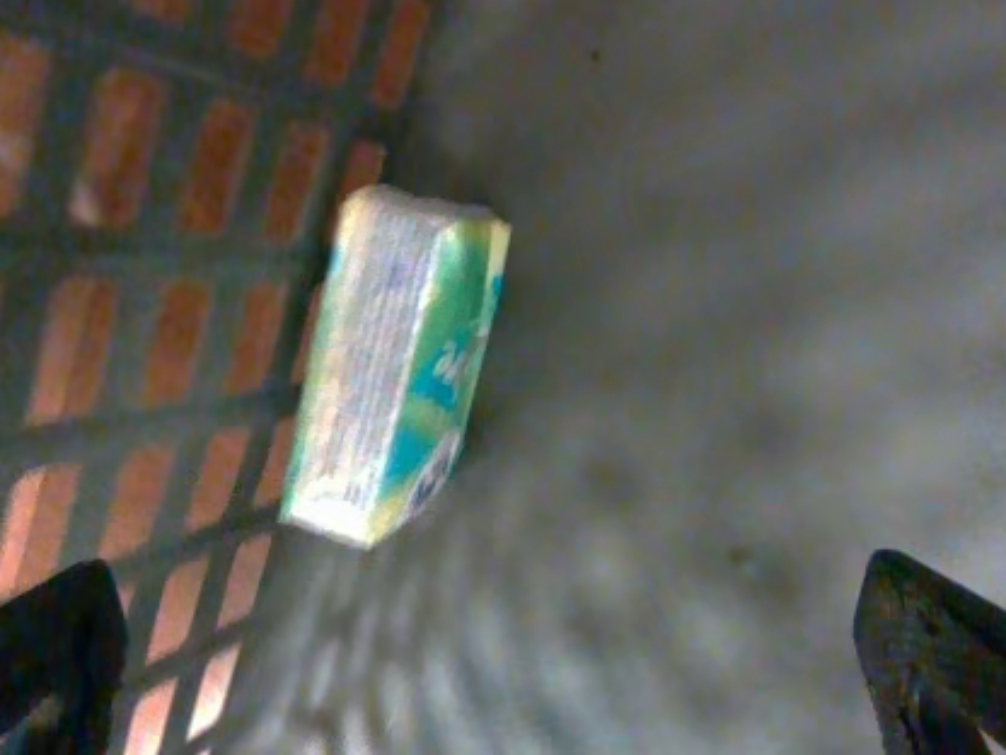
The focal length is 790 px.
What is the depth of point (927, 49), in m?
0.18
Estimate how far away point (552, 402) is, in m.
0.21
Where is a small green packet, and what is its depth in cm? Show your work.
Position in the image: (402, 364)
Edges: (354, 546), (432, 199)
Size in pixels = sqrt((432 - 354)^2 + (546 - 199)^2) = 356 px
Real size ≈ 7.8 cm
Depth = focal length * real size / size in pixels = 790 * 7.8 / 356 = 17.3 cm
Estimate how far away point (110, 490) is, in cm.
16.3
